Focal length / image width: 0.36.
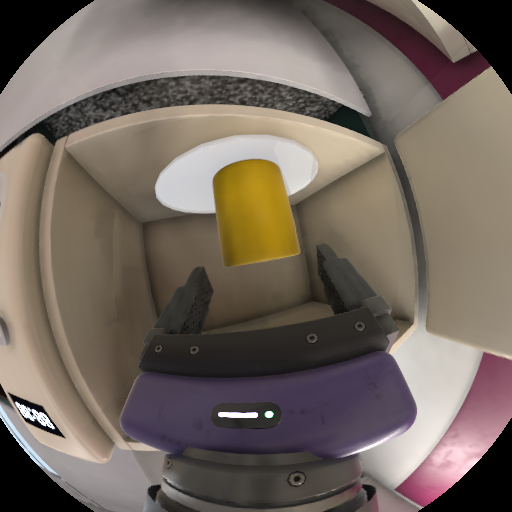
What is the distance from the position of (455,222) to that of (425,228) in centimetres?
4.0

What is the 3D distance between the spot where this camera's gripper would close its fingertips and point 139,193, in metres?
0.171

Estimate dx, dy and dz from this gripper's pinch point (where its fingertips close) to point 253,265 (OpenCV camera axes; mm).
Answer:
(-10, 6, 198)

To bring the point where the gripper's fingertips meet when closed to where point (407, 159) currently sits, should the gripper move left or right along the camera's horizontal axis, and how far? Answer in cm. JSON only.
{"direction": "right", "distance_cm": 16.2}

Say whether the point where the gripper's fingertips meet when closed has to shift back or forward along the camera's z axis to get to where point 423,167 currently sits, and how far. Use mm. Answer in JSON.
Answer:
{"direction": "back", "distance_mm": 39}

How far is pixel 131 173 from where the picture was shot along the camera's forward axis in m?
0.135

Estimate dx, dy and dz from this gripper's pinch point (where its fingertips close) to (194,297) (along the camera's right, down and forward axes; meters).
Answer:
(-0.047, 0.016, -0.035)

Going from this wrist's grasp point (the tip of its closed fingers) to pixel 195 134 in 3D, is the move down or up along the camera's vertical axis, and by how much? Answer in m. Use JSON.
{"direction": "up", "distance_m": 0.105}

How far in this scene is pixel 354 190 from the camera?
0.758 ft

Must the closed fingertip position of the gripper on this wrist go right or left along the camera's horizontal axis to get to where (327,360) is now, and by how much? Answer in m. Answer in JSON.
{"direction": "right", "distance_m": 0.017}

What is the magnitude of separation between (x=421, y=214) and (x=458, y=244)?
2.16 inches

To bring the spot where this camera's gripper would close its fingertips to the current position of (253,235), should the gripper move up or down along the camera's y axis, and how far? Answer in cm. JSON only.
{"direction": "up", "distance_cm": 2.9}

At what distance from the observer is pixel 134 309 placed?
0.191 m

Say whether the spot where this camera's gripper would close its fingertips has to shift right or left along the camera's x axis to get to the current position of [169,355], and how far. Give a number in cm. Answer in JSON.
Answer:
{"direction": "left", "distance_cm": 3.9}

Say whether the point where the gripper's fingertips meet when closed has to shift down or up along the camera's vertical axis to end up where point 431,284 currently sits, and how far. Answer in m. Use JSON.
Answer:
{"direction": "down", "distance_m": 0.019}

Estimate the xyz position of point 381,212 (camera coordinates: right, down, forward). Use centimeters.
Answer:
(16.5, -5.7, 19.6)

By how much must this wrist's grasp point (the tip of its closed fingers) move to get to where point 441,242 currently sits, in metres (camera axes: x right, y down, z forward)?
(0.181, -0.025, -0.039)

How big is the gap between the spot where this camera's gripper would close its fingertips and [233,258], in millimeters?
26

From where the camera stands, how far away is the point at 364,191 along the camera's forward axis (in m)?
0.214

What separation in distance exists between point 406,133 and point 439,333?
0.731 feet
